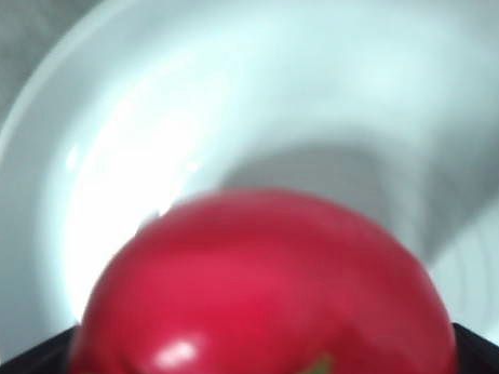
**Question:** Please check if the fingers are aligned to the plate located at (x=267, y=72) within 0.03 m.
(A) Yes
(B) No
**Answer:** (B) No

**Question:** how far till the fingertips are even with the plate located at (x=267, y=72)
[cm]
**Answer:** 3.0 cm

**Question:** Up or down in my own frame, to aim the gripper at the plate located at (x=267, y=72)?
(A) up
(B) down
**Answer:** (A) up

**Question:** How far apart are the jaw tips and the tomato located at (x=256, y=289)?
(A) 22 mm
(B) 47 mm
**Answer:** (B) 47 mm

